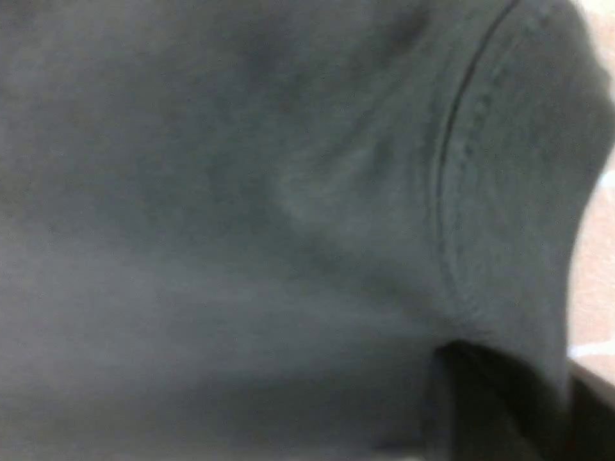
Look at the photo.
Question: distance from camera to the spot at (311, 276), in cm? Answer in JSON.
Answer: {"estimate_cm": 12.5}

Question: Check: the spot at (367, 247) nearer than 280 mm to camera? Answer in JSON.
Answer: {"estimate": true}

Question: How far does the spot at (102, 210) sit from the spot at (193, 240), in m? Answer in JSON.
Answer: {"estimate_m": 0.020}

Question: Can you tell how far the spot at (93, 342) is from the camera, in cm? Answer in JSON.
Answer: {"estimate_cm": 13.5}

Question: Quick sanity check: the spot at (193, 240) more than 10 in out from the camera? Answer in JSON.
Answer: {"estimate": false}

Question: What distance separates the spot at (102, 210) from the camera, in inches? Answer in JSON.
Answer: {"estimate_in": 4.8}

